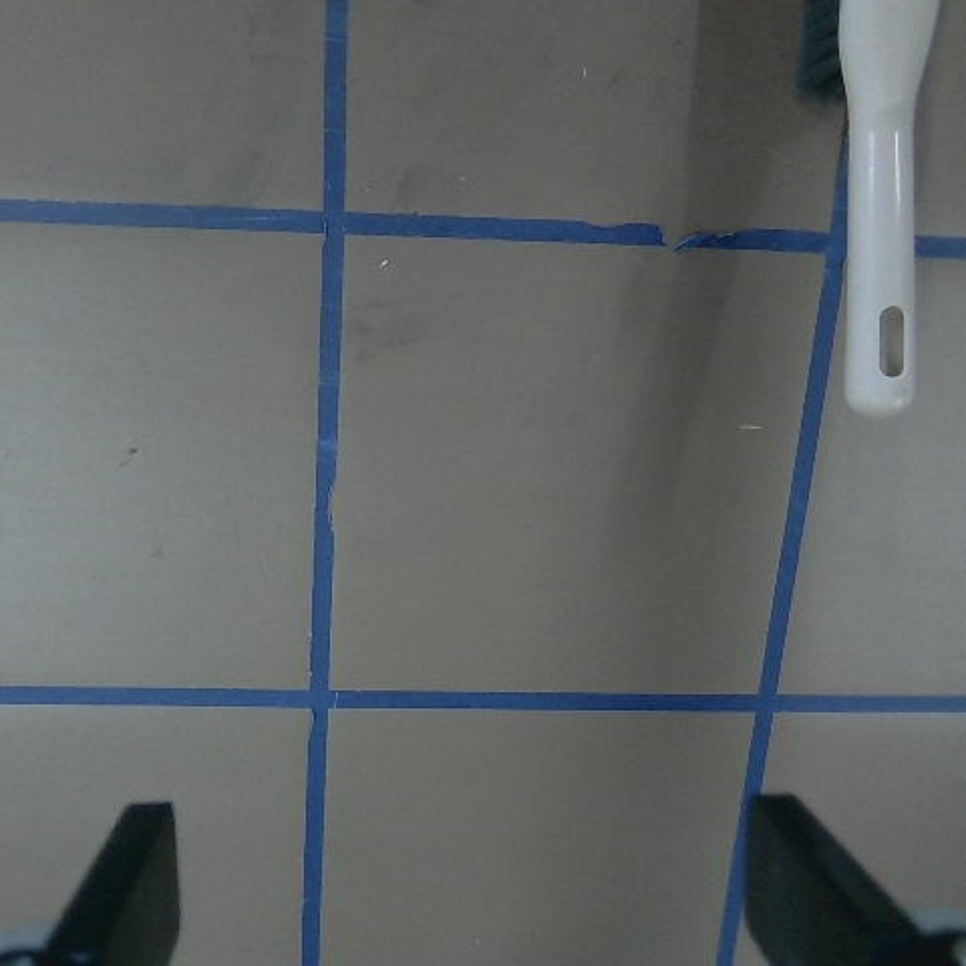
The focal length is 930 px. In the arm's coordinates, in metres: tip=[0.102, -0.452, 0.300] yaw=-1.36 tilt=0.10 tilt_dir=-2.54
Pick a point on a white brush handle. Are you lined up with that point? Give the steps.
White brush handle: pixel (886, 35)
Going straight down, the gripper lands at: (387, 485)
Offset right in the image ≈ 0.198 m
Offset up in the image ≈ 0.189 m
Image right, in the arm's axes = (cos(yaw), sin(yaw)) = (cos(-1.36), sin(-1.36)) = (0.209, -0.978)
Image up, in the arm's axes = (-sin(yaw), cos(yaw)) = (0.978, 0.209)
Move = offset right * image right + offset up * image up = 0.198 * (0.209, -0.978) + 0.189 * (0.978, 0.209) = (0.226, -0.154) m
Target = tip + move = (0.102, -0.452) + (0.226, -0.154) = (0.328, -0.606) m
Distance to move = sqrt(0.226^2 + (-0.154)^2) = 0.273 m
Lined up (within 0.02 m)? 0.273 >= 0.02, so no
